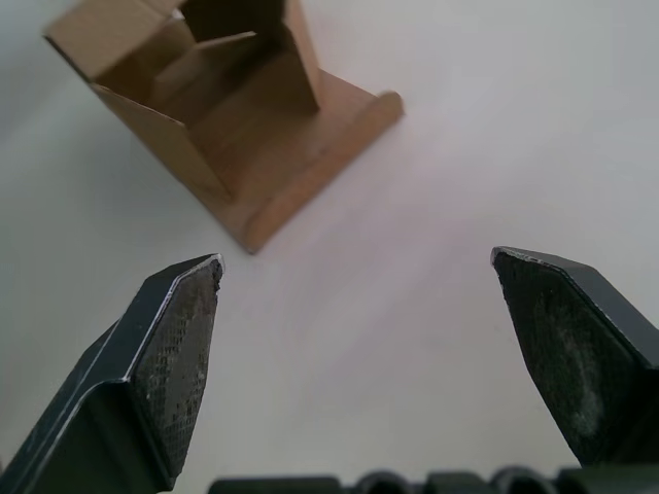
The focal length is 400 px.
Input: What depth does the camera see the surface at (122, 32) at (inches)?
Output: 6.4in.
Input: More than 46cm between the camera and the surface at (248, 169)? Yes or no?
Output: No.
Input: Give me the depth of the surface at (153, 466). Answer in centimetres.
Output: 6.4cm.
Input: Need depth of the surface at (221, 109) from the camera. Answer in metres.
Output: 0.222m.
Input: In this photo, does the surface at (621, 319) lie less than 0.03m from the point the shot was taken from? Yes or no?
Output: No.
